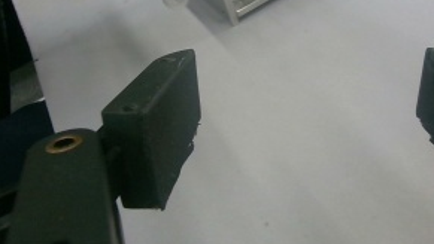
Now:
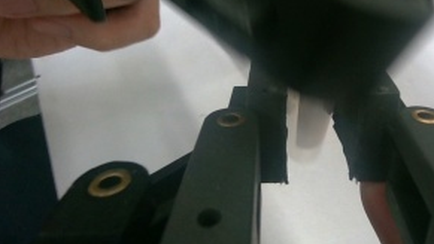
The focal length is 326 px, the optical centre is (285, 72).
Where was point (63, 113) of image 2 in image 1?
[63, 86]
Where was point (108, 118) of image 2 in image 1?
[102, 85]
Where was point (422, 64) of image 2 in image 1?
[372, 12]
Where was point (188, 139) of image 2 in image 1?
hidden
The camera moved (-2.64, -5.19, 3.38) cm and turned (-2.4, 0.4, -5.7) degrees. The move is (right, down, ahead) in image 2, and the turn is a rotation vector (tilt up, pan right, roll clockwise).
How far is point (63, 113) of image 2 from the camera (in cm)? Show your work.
Match in image 1: (63, 86)
Lens distortion: small
With the camera's turn undone = (63, 86) rotated by (2.4, -0.4, 5.7) degrees = (60, 50)
Disparity in y = 50 − 113 = -63 px
Pixels from centre = 50 − 72 = -22 px
Depth = (focal length × move down − pixels from centre × move ahead) ÷ disparity = (326 × (-5.19) − (-22) × 3.38) ÷ (-63) = (-1691.94 − (-74.36)) ÷ (-63) = -1617.58 ÷ (-63) = 25.7 cm
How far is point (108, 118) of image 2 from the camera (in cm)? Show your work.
Match in image 1: (102, 85)
Lens distortion: small
With the camera's turn undone = (102, 85) rotated by (2.4, -0.4, 5.7) degrees = (99, 53)
Disparity in y = 53 − 118 = -65 px
Pixels from centre = 53 − 72 = -19 px
Depth = (focal length × move down − pixels from centre × move ahead) ÷ disparity = (326 × (-5.19) − (-19) × 3.38) ÷ (-65) = (-1691.94 − (-64.22)) ÷ (-65) = -1627.72 ÷ (-65) = 25.0 cm
